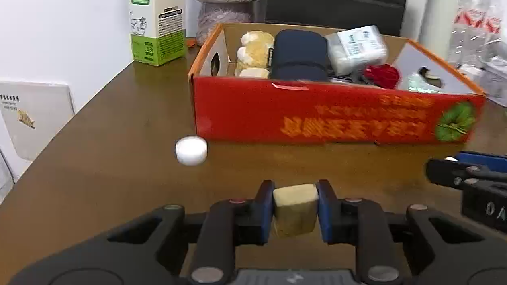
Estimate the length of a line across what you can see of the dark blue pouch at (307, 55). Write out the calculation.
Physical size ≈ 6.9 cm
Opposite edges: (272, 54), (329, 57)
Apparent size = √((329 - 272)² + (57 - 54)²) = 57 px
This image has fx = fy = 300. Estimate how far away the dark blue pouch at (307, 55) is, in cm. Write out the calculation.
Distance from the camera = focal length · physical size / apparent size = 300 · 6.9 / 57 = 36.3 cm
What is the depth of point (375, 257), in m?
0.066
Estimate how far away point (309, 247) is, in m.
0.195
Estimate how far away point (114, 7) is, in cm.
58.6
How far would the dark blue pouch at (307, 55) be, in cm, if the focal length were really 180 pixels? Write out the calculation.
Distance from the camera = focal length · physical size / apparent size = 180 · 6.9 / 57 = 21.8 cm
